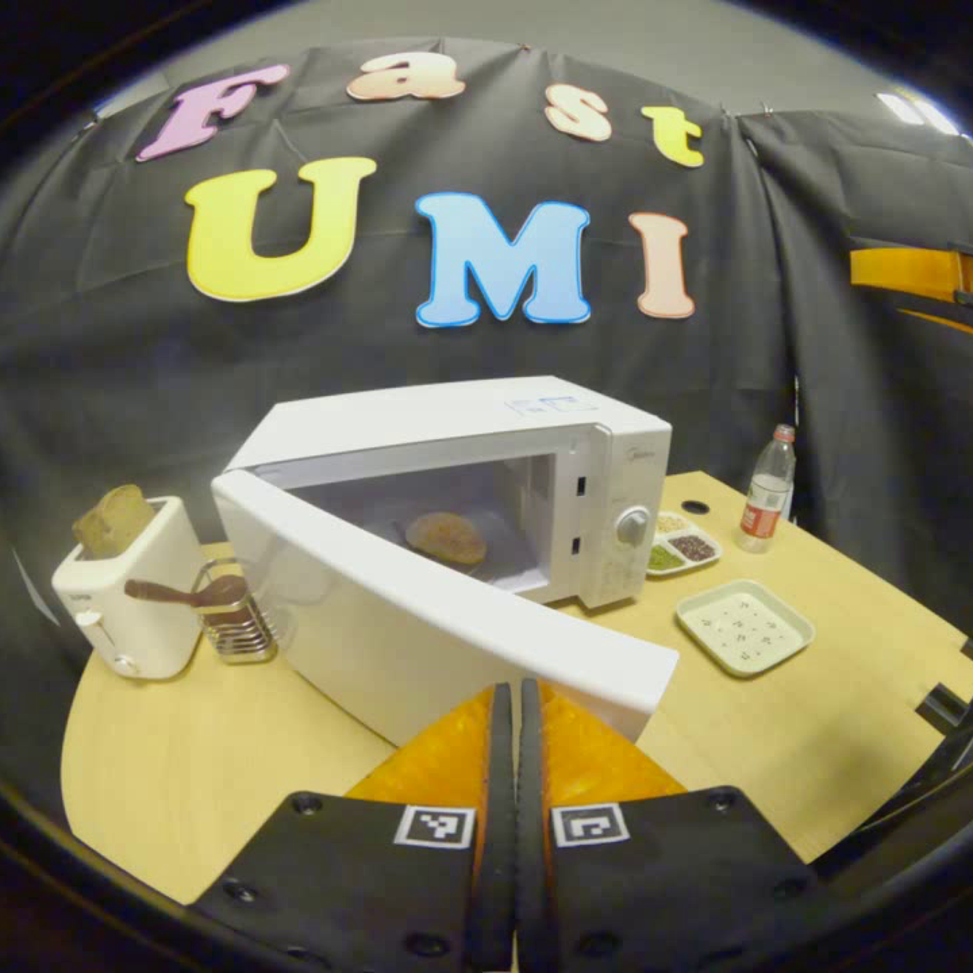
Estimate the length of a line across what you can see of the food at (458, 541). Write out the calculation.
True size ≈ 11.4 cm
Edges: (412, 521), (485, 554)
Size in the image = √((485 − 412)² + (554 − 521)²) = 80 px
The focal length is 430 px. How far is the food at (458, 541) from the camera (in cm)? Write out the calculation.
Depth = focal length × true size ÷ size in the image = 430 × 11.4 ÷ 80 = 61.3 cm
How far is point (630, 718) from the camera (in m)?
0.128
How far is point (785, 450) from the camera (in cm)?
56.6
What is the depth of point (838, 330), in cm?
77.2
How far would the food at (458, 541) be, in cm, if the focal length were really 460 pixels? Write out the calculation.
Depth = focal length × true size ÷ size in the image = 460 × 11.4 ÷ 80 = 65.5 cm
